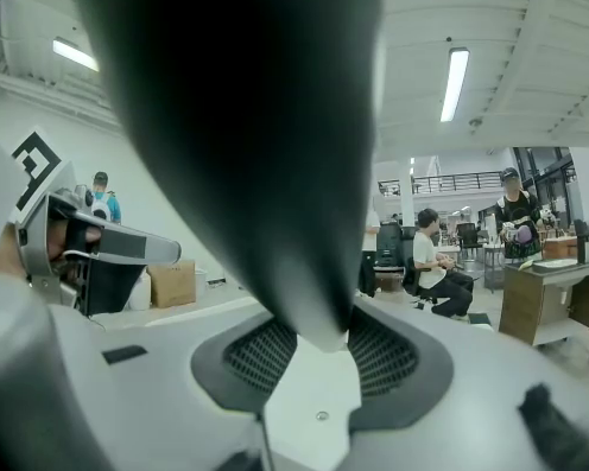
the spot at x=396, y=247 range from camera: 3.28 metres
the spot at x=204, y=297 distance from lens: 3.06 metres
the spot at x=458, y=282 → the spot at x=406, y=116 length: 2.56 metres
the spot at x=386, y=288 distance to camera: 3.06 metres
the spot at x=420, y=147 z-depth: 2.67 metres
